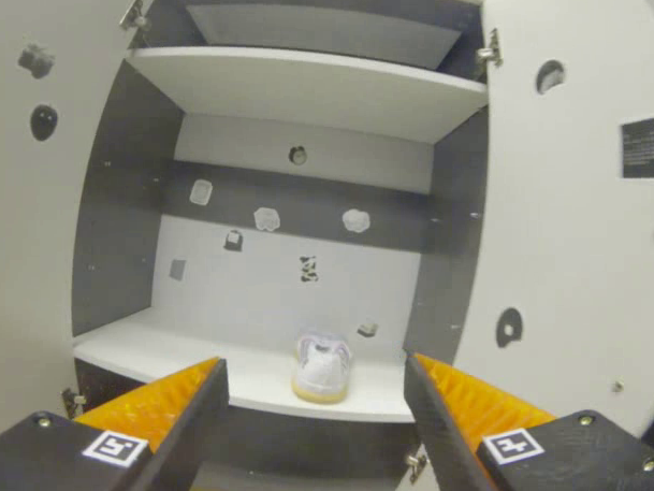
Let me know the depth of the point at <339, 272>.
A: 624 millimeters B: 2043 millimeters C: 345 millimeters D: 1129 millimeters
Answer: A
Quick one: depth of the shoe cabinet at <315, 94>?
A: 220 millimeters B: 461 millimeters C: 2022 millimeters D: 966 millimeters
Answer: B
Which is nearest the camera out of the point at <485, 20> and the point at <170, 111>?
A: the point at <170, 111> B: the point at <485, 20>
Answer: B
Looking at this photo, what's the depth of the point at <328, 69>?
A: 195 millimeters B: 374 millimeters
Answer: B
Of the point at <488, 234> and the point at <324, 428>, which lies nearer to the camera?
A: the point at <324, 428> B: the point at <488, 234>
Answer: B
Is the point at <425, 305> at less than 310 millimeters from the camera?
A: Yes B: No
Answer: B
